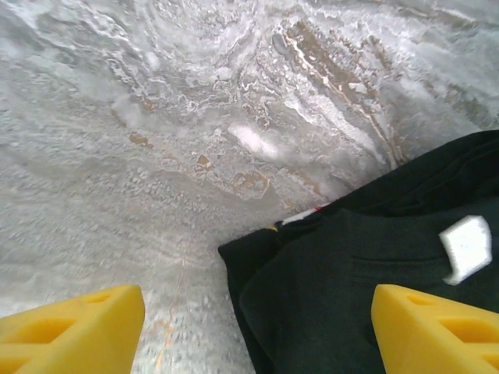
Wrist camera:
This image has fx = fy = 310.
How far to the left or right of where the gripper is pointing is the black cloth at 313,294? A rough figure will do.
right: 24 mm

How far forward along the tool axis does the black cloth sit relative to the gripper's fingertips? A rough figure will do.
29 mm

Are my fingertips within 190 mm of the white label at 466,241? Reply YES or NO.
YES

